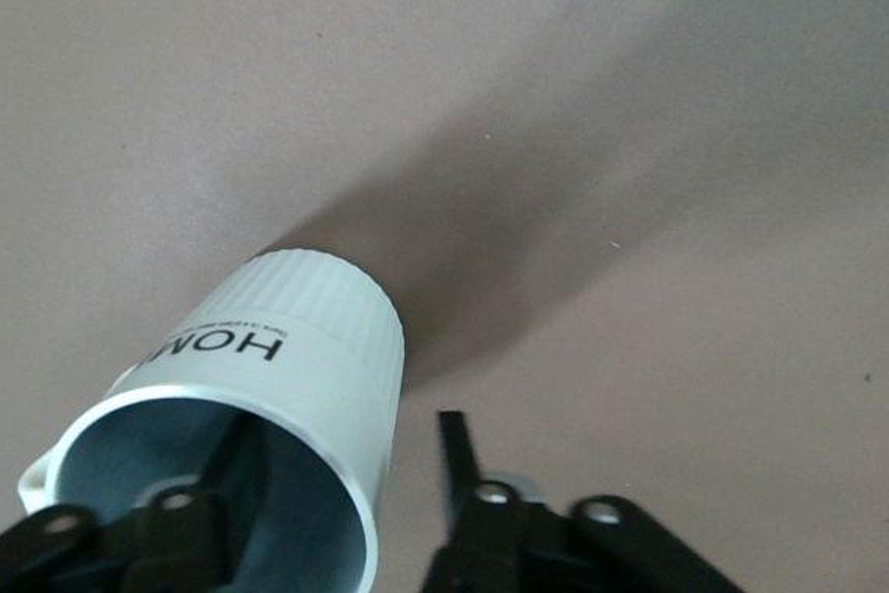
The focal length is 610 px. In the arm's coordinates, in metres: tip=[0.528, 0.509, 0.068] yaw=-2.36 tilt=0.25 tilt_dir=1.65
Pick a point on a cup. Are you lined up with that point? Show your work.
Cup: at (295, 345)
Where the gripper would land: (388, 329)
Offset right in the picture ≈ -0.010 m
Offset up in the picture ≈ 0.032 m (measured parallel to the ground, though from here the point appears below the landing spot)
Picture right, in the arm's axes = (cos(yaw), sin(yaw)) = (cos(-2.36), sin(-2.36)) = (-0.710, -0.704)
Picture up, in the arm's axes = (-sin(yaw), cos(yaw)) = (0.704, -0.710)
Move = offset right × picture right + offset up × picture up = -0.010 × (-0.710, -0.704) + 0.032 × (0.704, -0.710) = (0.030, -0.016) m
Goal = tip + move = (0.528, 0.509) + (0.030, -0.016) = (0.558, 0.493) m
Length of the move = √(0.030² + (-0.016)²) = 0.034 m
Lined up (within 0.02 m)? 0.034 ≥ 0.02, so no
